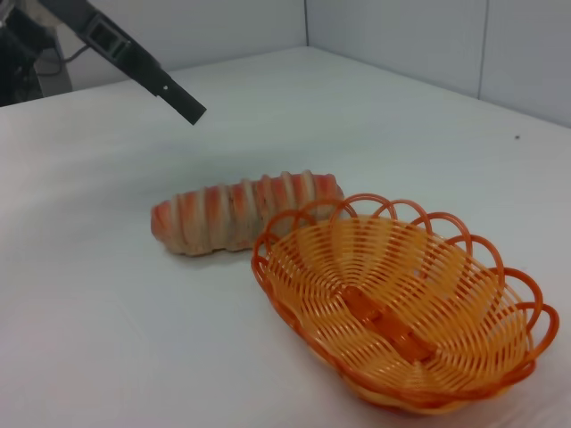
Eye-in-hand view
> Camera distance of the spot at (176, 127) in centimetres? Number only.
65.8
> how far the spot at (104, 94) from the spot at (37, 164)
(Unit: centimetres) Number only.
26.3
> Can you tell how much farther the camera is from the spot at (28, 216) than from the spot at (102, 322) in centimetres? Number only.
13.8
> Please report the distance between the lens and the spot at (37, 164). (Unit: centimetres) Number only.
58.7
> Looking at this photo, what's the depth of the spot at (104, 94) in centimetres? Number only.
81.7
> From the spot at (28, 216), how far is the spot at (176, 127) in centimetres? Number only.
22.8
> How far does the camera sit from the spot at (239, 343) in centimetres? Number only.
31.3
